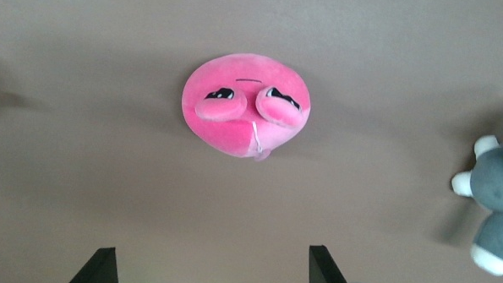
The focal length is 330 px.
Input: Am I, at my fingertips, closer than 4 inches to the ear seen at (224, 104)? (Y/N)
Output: N
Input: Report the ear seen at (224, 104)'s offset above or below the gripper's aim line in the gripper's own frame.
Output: 0.068 meters up
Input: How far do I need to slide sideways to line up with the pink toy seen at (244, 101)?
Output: 0.025 meters to the right
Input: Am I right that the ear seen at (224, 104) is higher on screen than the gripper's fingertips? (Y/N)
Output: Y
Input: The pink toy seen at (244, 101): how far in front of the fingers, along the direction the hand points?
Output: approx. 0.230 meters
